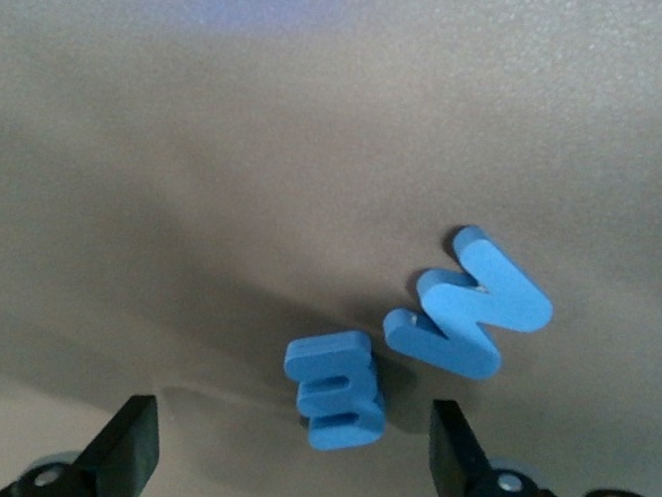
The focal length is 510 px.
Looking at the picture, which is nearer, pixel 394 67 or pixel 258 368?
pixel 394 67

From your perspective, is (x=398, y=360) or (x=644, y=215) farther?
(x=398, y=360)

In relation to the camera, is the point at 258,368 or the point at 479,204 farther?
the point at 258,368

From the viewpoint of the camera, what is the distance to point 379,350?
14.7 cm

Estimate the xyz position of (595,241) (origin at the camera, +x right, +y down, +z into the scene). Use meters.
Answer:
(0.067, -0.002, 0.129)

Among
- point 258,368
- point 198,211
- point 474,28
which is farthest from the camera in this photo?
point 258,368

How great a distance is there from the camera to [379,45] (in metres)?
0.11

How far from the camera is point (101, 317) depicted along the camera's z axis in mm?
145

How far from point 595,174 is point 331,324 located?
7.7cm

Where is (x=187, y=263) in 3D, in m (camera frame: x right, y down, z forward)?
(-0.038, 0.004, 0.136)

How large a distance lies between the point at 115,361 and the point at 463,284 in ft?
0.34

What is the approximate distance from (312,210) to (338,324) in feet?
0.12

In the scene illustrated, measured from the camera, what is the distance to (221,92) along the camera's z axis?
0.378 feet

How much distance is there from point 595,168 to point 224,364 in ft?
0.37

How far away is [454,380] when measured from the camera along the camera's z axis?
0.15 metres

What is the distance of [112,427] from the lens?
13.0cm

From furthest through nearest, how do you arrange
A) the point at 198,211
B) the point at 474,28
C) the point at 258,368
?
the point at 258,368 > the point at 198,211 > the point at 474,28

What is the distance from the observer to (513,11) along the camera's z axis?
10.5 centimetres

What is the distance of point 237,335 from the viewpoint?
0.15 meters

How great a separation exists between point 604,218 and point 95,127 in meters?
0.13

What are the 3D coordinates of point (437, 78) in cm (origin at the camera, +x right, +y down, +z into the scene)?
(2.4, -3.8, 11.2)

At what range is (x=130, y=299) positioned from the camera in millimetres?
142

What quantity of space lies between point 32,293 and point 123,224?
37 millimetres
